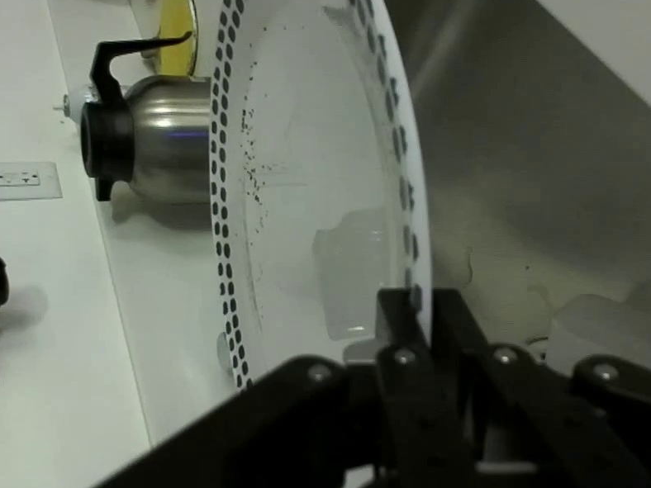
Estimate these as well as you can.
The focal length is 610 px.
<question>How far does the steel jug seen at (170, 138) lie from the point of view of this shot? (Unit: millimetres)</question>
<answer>about 707 mm</answer>
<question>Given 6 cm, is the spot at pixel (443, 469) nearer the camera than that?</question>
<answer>no</answer>
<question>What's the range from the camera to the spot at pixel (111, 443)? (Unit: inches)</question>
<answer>about 24.2 in</answer>
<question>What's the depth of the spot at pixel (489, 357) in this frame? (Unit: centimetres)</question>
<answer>about 12.8 cm</answer>
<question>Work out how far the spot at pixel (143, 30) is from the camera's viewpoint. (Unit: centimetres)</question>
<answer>about 112.6 cm</answer>
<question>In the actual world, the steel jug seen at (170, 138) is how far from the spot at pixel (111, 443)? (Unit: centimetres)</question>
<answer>about 34.6 cm</answer>
